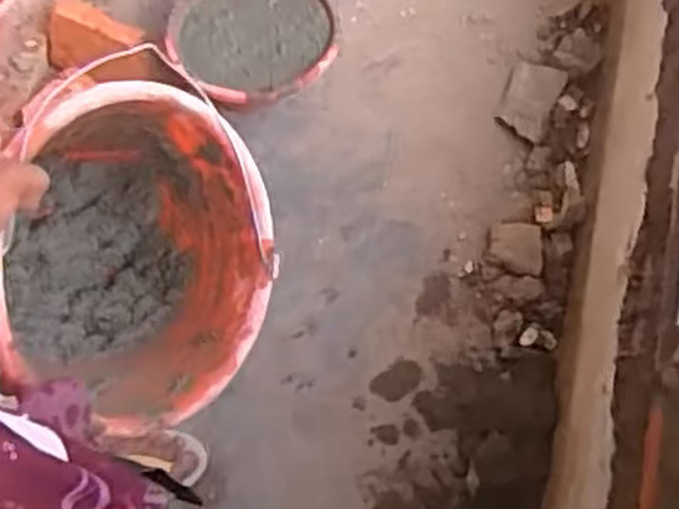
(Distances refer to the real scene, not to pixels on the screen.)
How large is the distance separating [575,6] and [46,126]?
1.307 m

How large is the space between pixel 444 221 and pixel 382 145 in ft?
0.555

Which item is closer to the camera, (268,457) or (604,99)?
(268,457)

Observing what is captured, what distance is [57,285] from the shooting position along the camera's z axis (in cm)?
77.7

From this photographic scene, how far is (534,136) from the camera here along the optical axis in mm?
1642

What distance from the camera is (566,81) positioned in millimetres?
1676

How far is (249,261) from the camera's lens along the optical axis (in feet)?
2.528

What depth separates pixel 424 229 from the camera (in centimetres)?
160.1

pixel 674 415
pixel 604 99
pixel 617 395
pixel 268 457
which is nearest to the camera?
pixel 674 415

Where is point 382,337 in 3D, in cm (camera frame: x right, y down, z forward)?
(6.8, 13.3, 154.0)

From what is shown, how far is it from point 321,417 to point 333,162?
42.7 centimetres

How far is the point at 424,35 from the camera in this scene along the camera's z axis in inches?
67.17

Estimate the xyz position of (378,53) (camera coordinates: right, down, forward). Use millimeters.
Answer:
(68, -356, 1688)

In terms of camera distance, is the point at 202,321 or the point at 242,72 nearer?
the point at 202,321

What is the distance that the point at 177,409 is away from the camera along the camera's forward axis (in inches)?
28.16

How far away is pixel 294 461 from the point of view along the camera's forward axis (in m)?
1.484

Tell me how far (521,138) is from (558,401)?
450 mm

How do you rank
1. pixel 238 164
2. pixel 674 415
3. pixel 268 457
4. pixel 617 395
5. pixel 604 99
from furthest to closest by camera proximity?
pixel 604 99
pixel 268 457
pixel 617 395
pixel 674 415
pixel 238 164

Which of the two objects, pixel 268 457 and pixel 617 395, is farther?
pixel 268 457

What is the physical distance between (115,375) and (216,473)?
2.452 ft

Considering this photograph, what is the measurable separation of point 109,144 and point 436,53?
3.316 ft

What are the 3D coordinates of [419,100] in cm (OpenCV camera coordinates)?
(13.9, -26.9, 166.8)

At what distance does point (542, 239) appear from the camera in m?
1.596
